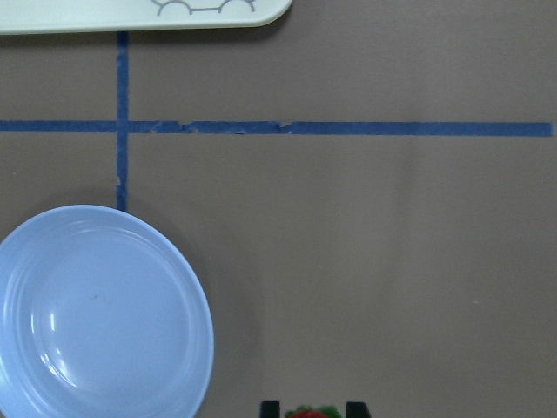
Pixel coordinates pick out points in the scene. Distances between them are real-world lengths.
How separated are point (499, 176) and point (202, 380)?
10.44 inches

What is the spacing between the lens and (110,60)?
32.7 centimetres

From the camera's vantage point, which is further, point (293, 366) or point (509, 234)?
point (293, 366)

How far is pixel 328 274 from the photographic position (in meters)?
0.31

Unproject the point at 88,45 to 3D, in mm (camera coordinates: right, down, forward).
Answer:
(-157, -133, 329)

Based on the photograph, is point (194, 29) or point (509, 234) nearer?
point (509, 234)

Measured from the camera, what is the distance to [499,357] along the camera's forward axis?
292mm

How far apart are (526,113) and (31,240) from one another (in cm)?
38.8

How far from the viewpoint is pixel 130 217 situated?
302 millimetres

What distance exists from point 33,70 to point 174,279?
213mm

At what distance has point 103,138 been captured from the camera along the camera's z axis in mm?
330

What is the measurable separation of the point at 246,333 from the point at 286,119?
17.0 centimetres

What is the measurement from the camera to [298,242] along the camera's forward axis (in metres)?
0.31

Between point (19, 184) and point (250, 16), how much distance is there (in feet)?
0.78

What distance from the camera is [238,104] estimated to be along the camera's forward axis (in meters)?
0.31

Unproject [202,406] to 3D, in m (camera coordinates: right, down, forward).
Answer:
(-0.063, 0.161, 0.326)

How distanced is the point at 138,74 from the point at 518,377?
36.9 centimetres

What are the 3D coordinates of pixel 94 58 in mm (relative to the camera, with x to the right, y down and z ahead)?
(-152, -122, 329)

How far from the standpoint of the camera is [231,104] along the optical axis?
31.5 cm

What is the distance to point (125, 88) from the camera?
12.84 inches
